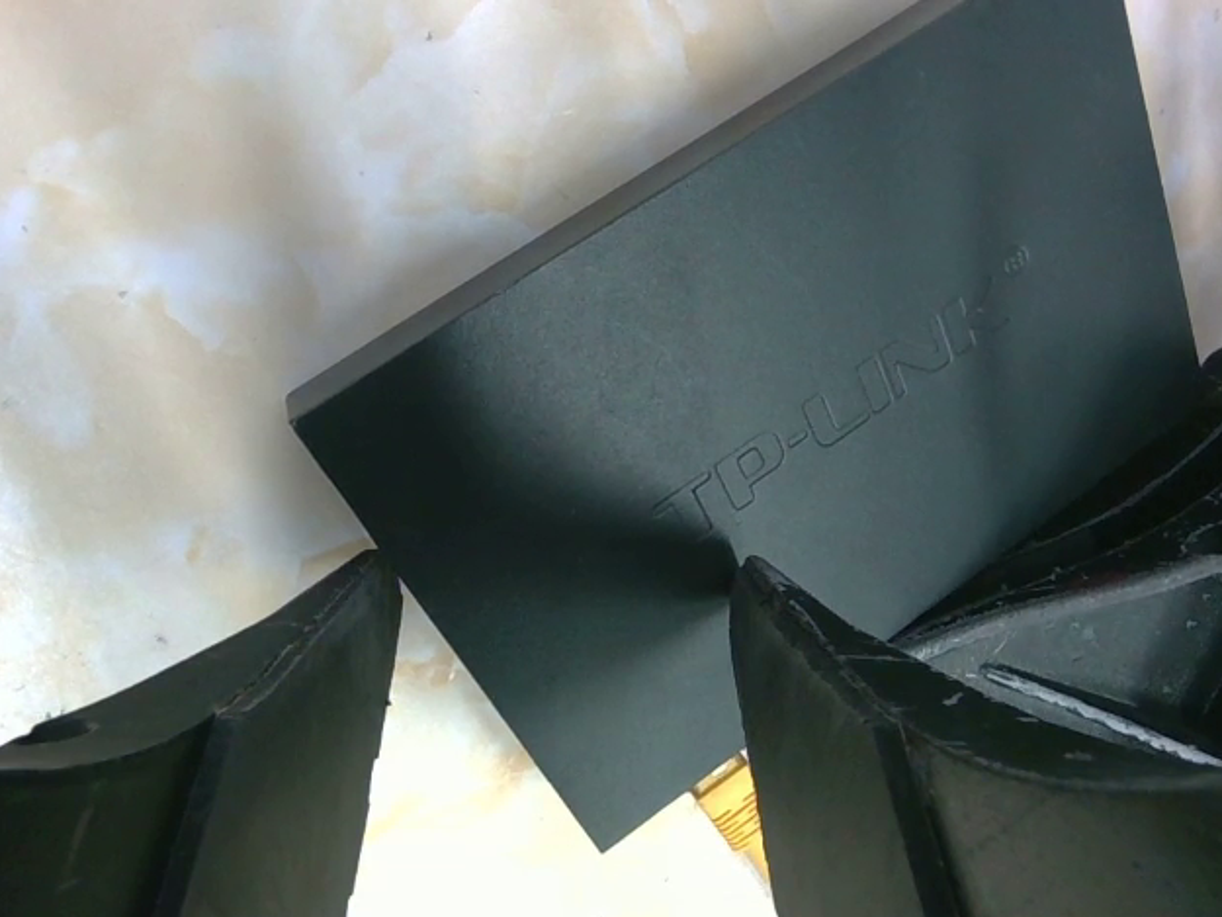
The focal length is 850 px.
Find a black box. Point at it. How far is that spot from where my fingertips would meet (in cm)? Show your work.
Where the fingertips would meet: at (557, 579), depth ≈ 14.9 cm
Black box: at (828, 352), depth ≈ 14.7 cm
Ahead = object depth − fingertip depth = 14.7 − 14.9 = -0.2 cm
Right of the fingertips ≈ 4.7 cm
Down from the fingertips ≈ -4.0 cm
Total distance = √(ahead² + right² + down²) = √((-0.2)² + 4.7² + (-4.0)²) = 6.2 cm
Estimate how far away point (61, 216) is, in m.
0.13
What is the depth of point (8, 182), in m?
0.12
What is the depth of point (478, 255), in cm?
14.8
